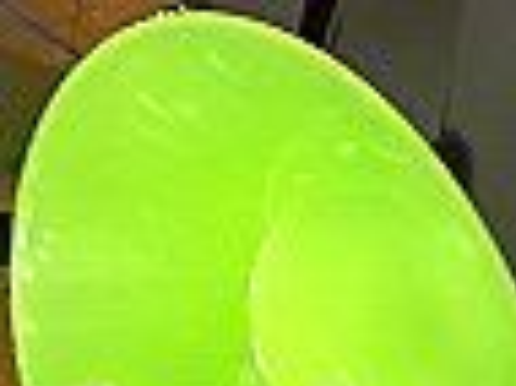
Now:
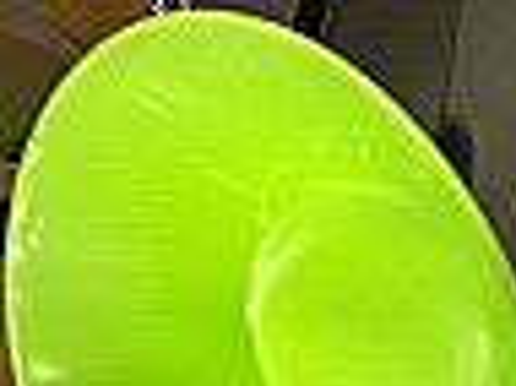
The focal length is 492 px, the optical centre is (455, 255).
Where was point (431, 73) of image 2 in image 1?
out of view
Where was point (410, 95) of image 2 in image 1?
out of view
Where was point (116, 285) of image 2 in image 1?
out of view
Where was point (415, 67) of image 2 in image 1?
out of view
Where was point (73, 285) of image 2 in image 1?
out of view
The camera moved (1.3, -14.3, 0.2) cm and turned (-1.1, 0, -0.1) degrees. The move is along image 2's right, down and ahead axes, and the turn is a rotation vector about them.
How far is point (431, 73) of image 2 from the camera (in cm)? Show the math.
Same point in image 1: out of view, so can't triangulate
Estimated depth ≈ 49.9 cm
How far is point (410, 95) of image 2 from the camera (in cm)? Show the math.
Same point in image 1: out of view, so can't triangulate
Estimated depth ≈ 50.0 cm
